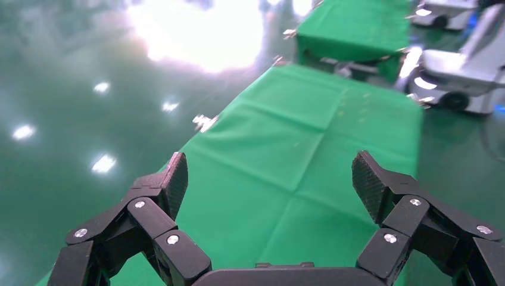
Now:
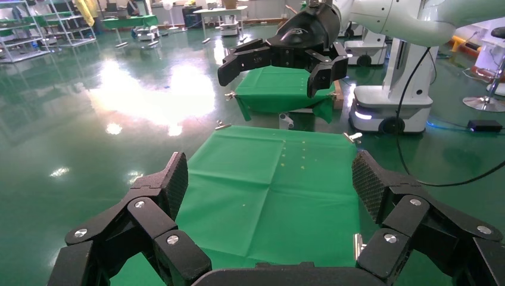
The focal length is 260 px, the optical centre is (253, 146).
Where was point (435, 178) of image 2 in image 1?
[488, 165]
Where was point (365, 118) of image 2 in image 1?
[425, 87]
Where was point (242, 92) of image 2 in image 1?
[305, 31]
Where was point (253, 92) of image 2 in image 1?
[316, 33]
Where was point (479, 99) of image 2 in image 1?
out of view
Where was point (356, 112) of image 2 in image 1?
[417, 78]
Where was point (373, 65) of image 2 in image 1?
[449, 29]
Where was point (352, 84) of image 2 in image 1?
[418, 48]
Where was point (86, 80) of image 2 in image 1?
out of view
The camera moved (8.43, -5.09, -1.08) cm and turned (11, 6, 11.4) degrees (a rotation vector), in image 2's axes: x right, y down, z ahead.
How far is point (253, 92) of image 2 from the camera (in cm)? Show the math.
Same point in image 1: (316, 33)
Lens distortion: small
With the camera's turn undone = (316, 33) rotated by (-11, -6, -11.4) degrees = (268, 83)
Shift in x = 268 - 253 = 15 px
Pixels from centre = 268 - 253 = 15 px
Depth = (focal length * move right - pixels from centre * move ahead) / shift = (260 * 8.43 - 15 * (-1.08)) / 15 = (2191.8 - (-16.2)) / 15 = 2208 / 15 = 147.2 cm
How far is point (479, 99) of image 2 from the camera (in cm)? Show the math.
Same point in image 1: out of view, so can't triangulate
Estimated depth ~ 251.6 cm
